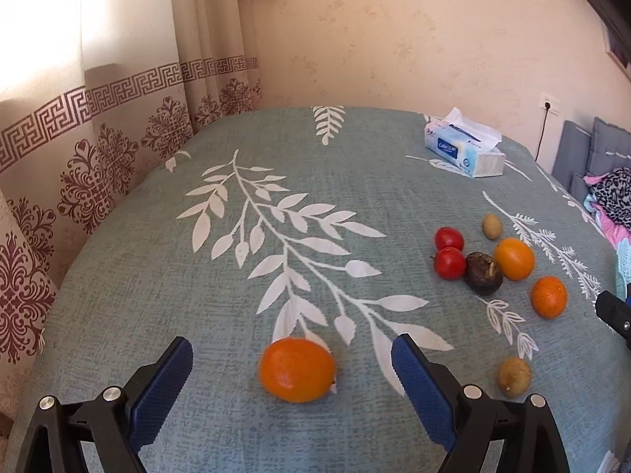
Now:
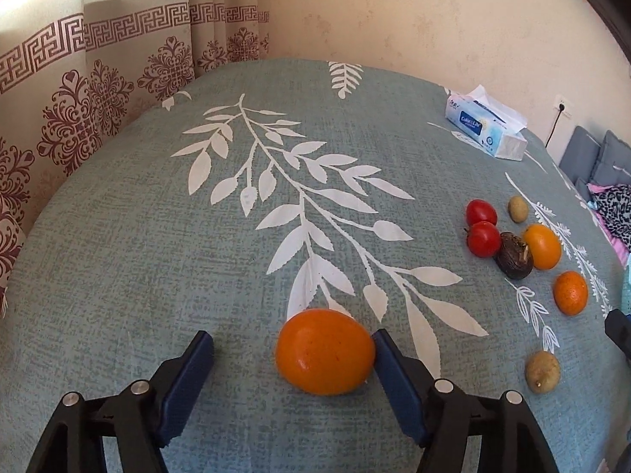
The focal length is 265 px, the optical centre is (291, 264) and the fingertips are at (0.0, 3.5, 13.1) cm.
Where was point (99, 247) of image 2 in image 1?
[123, 297]
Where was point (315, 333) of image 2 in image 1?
[285, 354]
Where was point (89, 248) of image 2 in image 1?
[115, 298]
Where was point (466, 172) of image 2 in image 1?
[441, 200]
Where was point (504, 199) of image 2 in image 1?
[479, 219]
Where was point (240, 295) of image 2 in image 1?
[236, 331]
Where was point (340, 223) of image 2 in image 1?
[317, 266]
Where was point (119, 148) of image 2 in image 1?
[131, 211]
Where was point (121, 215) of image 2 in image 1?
[140, 271]
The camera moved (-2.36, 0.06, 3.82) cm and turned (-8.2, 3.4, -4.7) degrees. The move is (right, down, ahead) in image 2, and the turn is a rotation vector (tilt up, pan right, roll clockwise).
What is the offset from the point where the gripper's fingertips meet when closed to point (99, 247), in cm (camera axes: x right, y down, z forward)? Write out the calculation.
Match in image 1: (123, 297)
Lens distortion: too large to triangulate
Depth by eye: about 13.9 cm
Right of the camera: about -12.6 cm
Down from the camera: about -1.2 cm
Offset = (right, down, depth) - fingertips = (-12.6, -1.2, 13.9) - (0.0, 3.5, 13.1) = (-12.6, -4.7, 0.8) cm
If I closed now, would that point be between the fingertips? no
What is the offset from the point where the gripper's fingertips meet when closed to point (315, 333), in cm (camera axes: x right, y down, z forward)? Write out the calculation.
Match in image 1: (285, 354)
Lens distortion: small
With the camera's turn undone = (285, 354) rotated by (8.2, -3.4, 4.7) degrees = (264, 312)
Parallax in x = 264 - 315 = -51 px
Pixels from centre = 264 - 291 = -27 px
Depth = (focal length * move right - pixels from centre * move ahead) / parallax = (265 * (-2.36) - (-27) * 3.82) / (-51) = (-625.4 - (-103.14)) / (-51) = -522.26 / (-51) = 10.2 cm
Right of the camera = (x - centre x) * depth / focal length = (315 - 291) * 10.2 / 265 = 0.9 cm
Down from the camera = (y - centre y) * depth / focal length = (333 - 264) * 10.2 / 265 = 2.7 cm
Offset = (right, down, depth) - fingertips = (0.9, 2.7, 10.2) - (0.0, 3.5, 13.1) = (0.9, -0.8, -2.9) cm
If I closed now, would that point be between the fingertips? maybe
